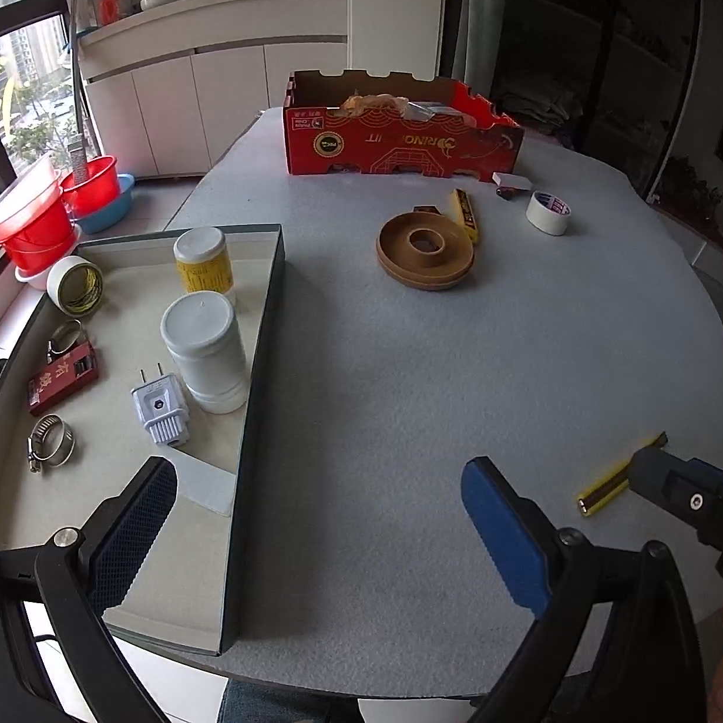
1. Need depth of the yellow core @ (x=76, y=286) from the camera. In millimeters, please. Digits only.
257
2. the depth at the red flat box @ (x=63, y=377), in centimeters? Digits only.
21.9
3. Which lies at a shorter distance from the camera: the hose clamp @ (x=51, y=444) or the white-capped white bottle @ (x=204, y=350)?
white-capped white bottle
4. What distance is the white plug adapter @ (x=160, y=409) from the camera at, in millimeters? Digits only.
199
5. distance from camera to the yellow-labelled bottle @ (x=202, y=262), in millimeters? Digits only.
211
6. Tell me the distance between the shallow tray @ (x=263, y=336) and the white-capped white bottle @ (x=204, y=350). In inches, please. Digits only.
2.3
